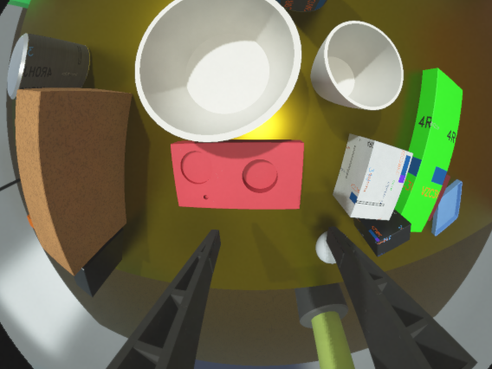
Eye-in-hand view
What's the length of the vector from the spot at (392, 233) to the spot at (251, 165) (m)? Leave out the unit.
0.153
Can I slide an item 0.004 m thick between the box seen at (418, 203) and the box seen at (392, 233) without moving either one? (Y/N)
Y
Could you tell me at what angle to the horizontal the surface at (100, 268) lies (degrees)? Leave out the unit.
90
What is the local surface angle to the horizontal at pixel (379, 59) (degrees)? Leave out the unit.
85
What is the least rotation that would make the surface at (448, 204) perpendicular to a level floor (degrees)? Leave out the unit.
90
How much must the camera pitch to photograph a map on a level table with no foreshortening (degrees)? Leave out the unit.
22
